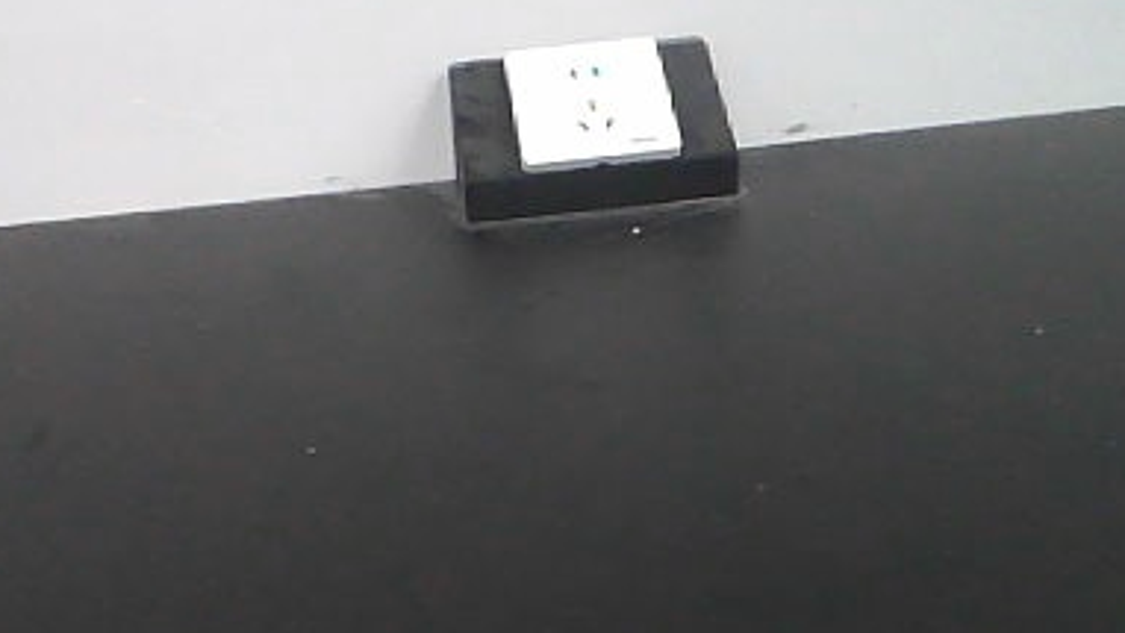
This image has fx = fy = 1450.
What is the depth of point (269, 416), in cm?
58.0
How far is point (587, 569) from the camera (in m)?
0.454
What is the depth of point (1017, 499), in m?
0.470
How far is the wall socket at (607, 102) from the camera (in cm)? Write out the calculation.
Actual span ~ 8.8 cm
Opposite edges: (512, 113), (670, 95)
Span in pixels = sqrt((670 - 512)**2 + (113 - 95)**2) = 159 px
Distance = focal length * actual span / span in pixels = 1450 * 8.8 / 159 = 80.3 cm
